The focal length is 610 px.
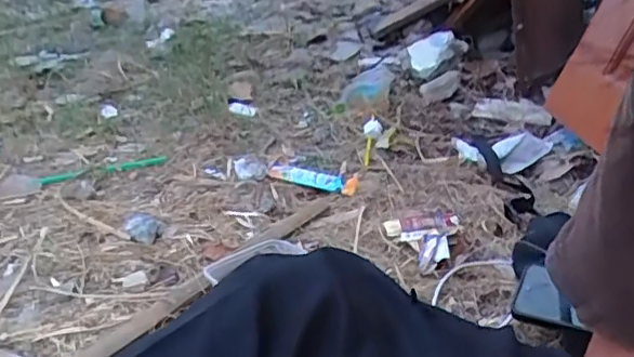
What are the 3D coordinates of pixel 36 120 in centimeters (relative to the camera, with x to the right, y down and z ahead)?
(-56.4, -11.6, 122.4)

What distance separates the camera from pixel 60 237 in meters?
0.808

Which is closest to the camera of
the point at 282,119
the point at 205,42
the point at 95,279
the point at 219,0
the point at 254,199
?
the point at 95,279

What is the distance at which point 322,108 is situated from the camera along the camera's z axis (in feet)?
3.835

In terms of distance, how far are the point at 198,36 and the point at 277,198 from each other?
35.06 inches

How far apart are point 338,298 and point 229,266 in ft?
1.002

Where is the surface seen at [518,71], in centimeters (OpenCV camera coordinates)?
(41.4, -21.8, 124.9)

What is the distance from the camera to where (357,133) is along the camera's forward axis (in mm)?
1052

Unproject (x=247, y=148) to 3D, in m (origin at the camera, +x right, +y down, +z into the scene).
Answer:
(-0.117, -0.050, 1.022)

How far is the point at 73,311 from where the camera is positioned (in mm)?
678

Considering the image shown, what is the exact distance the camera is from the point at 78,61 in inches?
59.93

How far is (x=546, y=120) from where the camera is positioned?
1.152 m

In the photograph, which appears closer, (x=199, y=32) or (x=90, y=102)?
(x=90, y=102)

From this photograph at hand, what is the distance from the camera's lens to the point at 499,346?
0.407m

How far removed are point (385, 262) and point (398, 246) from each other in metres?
0.038

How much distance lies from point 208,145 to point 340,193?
0.903 feet

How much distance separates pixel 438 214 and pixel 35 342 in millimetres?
519

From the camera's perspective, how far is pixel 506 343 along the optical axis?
16.28 inches

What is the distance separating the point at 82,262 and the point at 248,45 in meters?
0.956

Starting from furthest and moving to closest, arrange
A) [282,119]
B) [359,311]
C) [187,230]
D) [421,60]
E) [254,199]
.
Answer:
[421,60] → [282,119] → [254,199] → [187,230] → [359,311]

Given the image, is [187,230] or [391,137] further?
[391,137]

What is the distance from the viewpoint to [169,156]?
1.020 meters

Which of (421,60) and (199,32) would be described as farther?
(199,32)
